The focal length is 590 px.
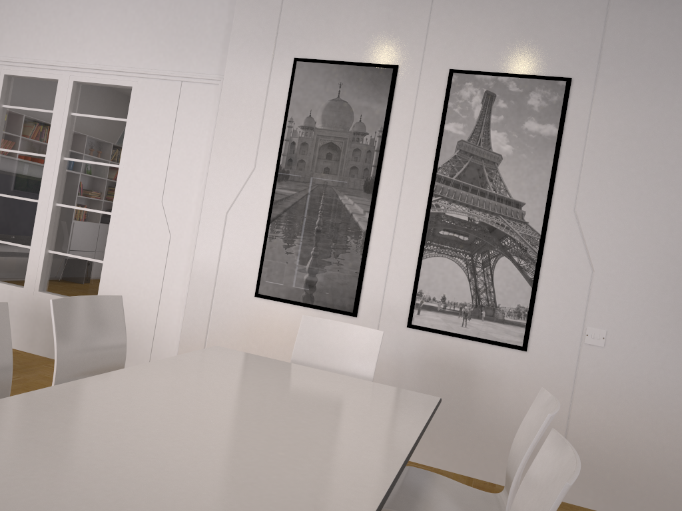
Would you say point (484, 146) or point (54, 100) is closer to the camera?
point (484, 146)

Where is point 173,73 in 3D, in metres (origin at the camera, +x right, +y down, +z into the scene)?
(-1.36, -1.38, 4.79)

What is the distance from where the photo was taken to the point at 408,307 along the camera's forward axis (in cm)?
402

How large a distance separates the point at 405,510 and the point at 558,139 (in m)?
2.63

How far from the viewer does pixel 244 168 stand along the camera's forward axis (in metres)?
4.41

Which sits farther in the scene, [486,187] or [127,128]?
[127,128]

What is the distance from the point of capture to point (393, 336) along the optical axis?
13.2 ft

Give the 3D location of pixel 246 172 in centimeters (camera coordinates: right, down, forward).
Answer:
(-70, -53, 440)

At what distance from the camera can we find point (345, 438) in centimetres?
197

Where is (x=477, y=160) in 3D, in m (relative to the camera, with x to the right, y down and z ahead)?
(0.90, -0.55, 3.92)

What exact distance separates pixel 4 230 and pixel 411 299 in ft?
12.3

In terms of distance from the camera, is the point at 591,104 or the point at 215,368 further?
the point at 591,104

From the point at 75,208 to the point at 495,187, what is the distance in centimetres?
350

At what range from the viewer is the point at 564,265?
148 inches

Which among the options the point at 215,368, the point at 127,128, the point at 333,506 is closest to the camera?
the point at 333,506

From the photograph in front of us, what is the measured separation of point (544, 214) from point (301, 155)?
5.65 ft

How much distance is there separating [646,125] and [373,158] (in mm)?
1729

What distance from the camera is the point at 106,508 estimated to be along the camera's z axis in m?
1.27

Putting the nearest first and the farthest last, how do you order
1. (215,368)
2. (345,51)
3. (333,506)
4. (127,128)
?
(333,506) → (215,368) → (345,51) → (127,128)

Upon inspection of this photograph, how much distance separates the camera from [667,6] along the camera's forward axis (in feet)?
12.0

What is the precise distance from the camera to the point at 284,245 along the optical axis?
4274mm

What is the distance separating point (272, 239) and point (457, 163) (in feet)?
4.66

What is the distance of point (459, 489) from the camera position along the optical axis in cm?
238
